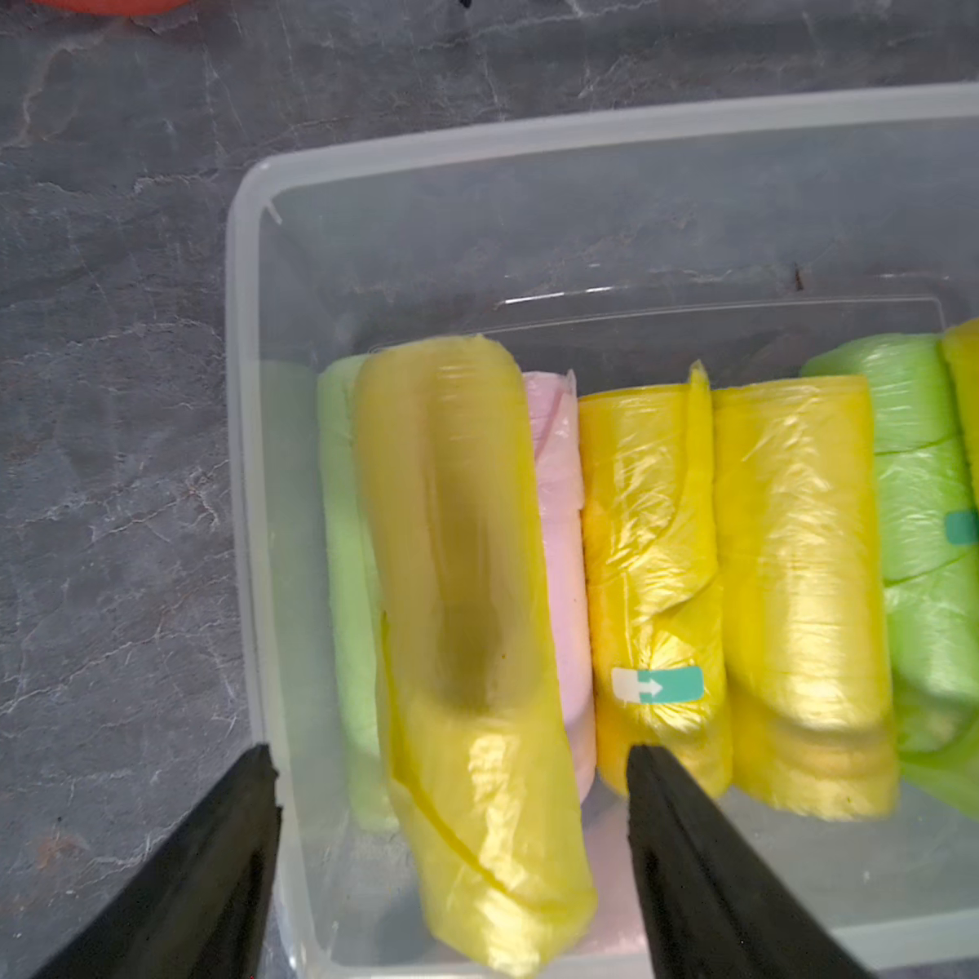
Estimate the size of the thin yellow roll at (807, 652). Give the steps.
Physical size ≈ 13.1 cm
Edge pixels: (787, 380), (819, 816)
Size in the image = sqrt((819 - 787)^2 + (816 - 380)^2) = 437 px
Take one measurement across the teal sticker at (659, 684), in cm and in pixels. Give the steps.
Physical size ≈ 2.8 cm
Edge pixels: (613, 686), (703, 684)
Size in the image = sqrt((703 - 613)^2 + (686 - 684)^2) = 90 px
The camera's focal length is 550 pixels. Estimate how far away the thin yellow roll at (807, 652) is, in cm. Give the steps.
Distance from the camera = focal length * physical size / size in the image = 550 * 13.1 / 437 = 16.5 cm
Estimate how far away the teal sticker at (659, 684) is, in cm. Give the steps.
Distance from the camera = focal length * physical size / size in the image = 550 * 2.8 / 90 = 17.1 cm
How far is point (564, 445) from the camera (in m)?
0.17
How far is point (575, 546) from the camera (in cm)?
18.0
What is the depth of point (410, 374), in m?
0.13
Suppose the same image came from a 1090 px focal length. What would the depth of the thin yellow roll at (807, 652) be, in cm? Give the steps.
Distance from the camera = focal length * physical size / size in the image = 1090 * 13.1 / 437 = 32.7 cm
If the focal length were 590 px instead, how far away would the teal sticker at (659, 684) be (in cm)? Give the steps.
Distance from the camera = focal length * physical size / size in the image = 590 * 2.8 / 90 = 18.4 cm
